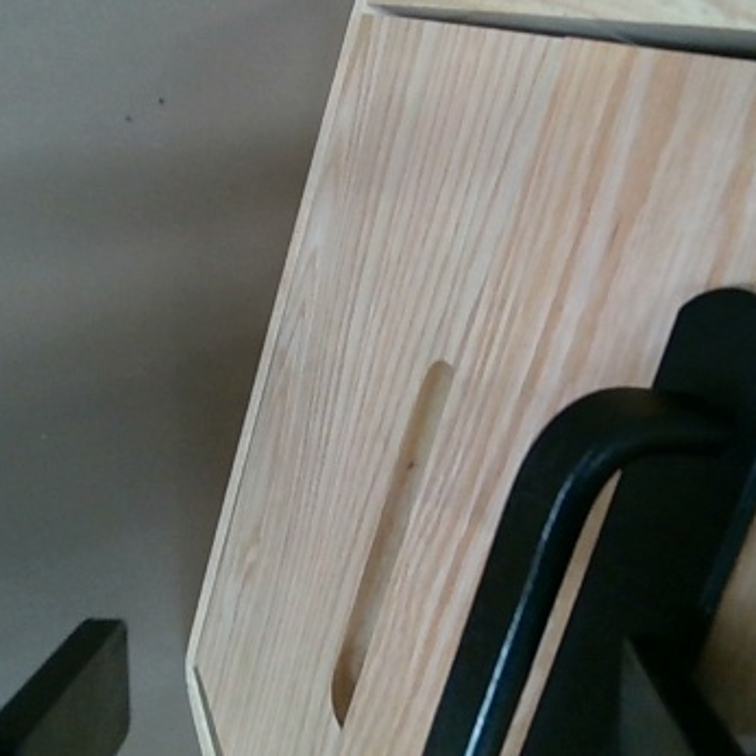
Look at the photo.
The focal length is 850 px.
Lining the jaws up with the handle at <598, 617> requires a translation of 4.4 cm right and 0.2 cm down.
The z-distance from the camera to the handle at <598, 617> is 15.9 cm.
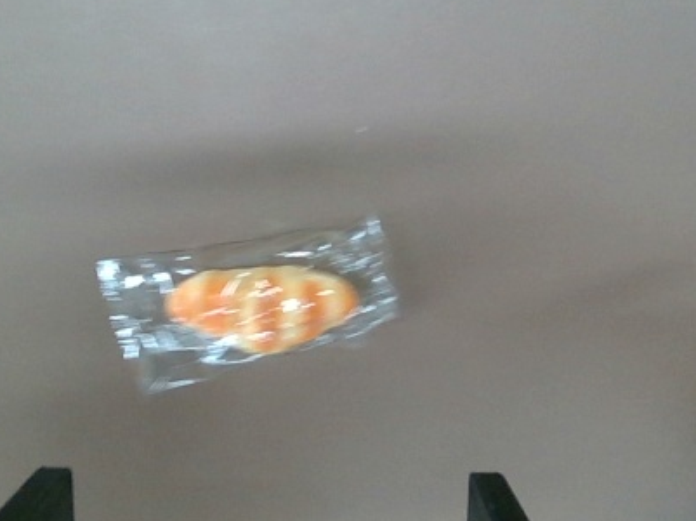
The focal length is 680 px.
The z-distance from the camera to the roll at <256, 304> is 49.2 cm.
